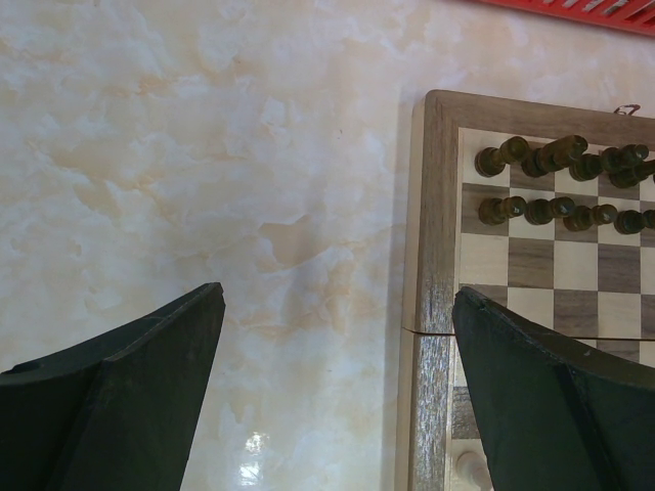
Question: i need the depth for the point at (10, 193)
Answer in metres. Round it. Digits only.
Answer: 0.22

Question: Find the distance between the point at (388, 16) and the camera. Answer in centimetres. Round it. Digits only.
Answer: 26

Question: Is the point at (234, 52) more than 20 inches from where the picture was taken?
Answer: Nope

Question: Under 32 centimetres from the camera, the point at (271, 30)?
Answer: Yep

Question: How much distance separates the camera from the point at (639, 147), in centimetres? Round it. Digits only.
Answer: 21

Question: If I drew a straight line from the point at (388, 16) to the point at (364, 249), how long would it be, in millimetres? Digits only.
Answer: 153

